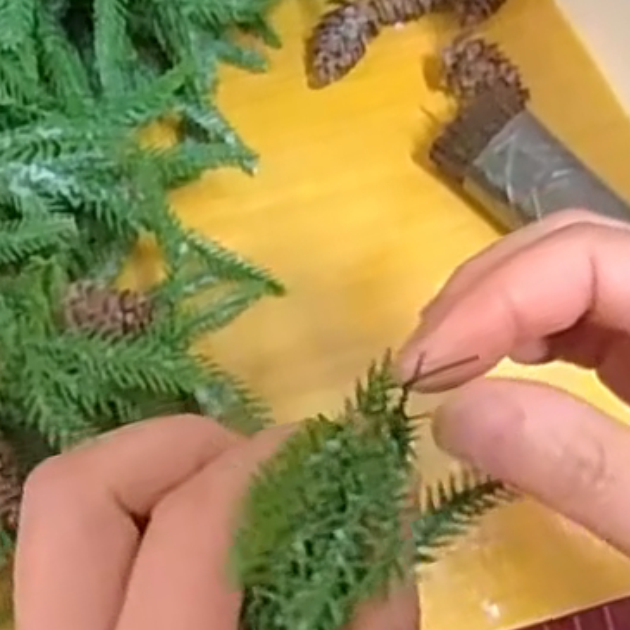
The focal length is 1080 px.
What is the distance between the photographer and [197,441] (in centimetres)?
19.4

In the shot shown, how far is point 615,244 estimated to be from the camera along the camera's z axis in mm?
198

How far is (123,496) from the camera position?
0.184 m

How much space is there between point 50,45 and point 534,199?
0.577 ft

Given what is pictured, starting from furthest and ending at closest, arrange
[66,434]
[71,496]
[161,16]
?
[161,16]
[66,434]
[71,496]

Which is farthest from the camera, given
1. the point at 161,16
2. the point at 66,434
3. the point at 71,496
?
the point at 161,16

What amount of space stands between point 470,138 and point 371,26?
7.3 cm

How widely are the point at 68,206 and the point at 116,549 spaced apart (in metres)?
0.187

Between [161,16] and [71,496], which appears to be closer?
[71,496]

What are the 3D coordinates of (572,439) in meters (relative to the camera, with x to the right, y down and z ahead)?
(0.043, 0.021, 0.183)

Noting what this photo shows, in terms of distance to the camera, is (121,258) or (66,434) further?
(121,258)

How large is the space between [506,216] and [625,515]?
21.9cm

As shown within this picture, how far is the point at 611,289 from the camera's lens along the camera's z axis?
0.650ft

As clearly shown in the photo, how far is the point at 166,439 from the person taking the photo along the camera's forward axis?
19.1 cm

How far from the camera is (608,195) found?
0.378 metres

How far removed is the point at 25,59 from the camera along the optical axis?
360mm

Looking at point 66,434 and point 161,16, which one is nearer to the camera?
point 66,434

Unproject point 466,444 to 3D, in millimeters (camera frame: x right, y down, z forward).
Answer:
(26, 22, 186)

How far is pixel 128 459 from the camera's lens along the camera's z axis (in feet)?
0.608

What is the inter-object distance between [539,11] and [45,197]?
0.733ft

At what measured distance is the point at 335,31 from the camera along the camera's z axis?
41.8 centimetres

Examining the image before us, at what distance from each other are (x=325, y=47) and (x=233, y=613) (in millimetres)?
288

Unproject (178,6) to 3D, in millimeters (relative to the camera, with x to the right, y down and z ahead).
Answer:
(-50, -113, 387)
